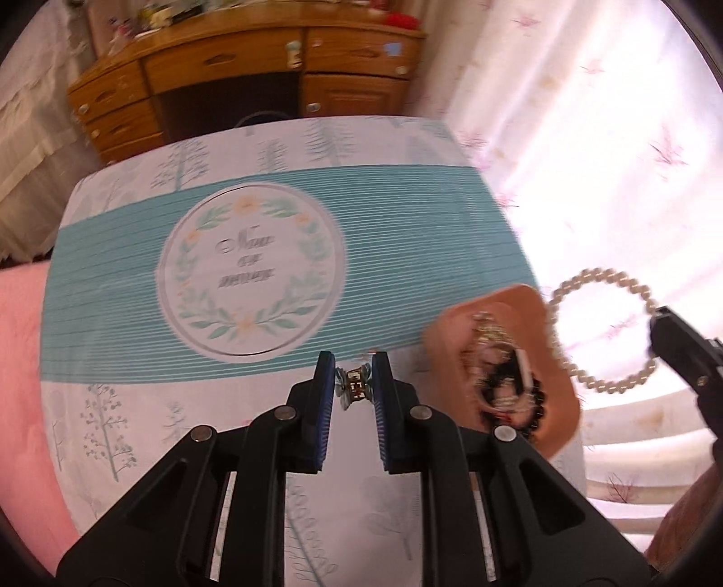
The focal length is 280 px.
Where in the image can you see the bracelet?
[587, 339]

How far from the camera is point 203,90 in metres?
0.610

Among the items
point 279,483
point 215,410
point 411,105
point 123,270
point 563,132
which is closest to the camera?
point 279,483

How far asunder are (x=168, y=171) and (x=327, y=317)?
0.988 feet

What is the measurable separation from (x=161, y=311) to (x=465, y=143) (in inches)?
28.07

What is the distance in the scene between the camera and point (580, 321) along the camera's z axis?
362 mm

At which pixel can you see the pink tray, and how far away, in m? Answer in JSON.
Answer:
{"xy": [556, 406], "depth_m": 0.225}

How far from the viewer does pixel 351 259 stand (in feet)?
0.919

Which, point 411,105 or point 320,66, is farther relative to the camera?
point 411,105

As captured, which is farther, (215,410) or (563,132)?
(563,132)

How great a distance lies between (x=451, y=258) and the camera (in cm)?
29.8

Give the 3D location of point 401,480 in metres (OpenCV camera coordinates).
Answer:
(0.042, 0.175, 0.199)

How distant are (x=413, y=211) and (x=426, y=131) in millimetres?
189

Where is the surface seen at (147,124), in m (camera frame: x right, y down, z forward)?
(-0.714, -0.550, 0.636)

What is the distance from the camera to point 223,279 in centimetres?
25.3

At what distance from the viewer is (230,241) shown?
0.270 m

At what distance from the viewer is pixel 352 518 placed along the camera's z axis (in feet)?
0.588

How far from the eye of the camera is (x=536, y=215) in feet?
1.241

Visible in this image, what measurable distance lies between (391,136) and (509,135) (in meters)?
0.242
